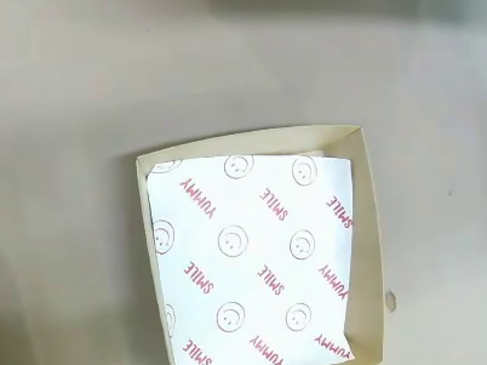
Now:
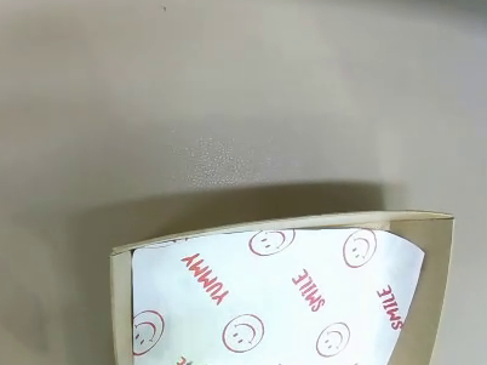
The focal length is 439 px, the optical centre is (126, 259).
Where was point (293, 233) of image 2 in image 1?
[253, 159]
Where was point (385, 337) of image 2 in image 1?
[343, 240]
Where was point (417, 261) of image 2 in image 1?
[347, 170]
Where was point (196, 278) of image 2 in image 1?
[192, 198]
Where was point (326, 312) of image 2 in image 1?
[291, 221]
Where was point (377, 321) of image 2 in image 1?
[333, 227]
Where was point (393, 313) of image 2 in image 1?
[342, 216]
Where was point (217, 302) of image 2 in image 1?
[209, 216]
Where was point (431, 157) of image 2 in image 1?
[346, 106]
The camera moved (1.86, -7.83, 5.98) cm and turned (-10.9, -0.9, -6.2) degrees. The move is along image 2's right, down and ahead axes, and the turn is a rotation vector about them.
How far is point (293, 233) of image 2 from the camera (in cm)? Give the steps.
Match in image 1: (253, 159)
Lens distortion: too large to triangulate
Estimated depth ~ 15.2 cm
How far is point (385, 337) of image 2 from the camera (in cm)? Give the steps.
Match in image 1: (343, 240)
Lens distortion: too large to triangulate
Estimated depth ~ 17.5 cm
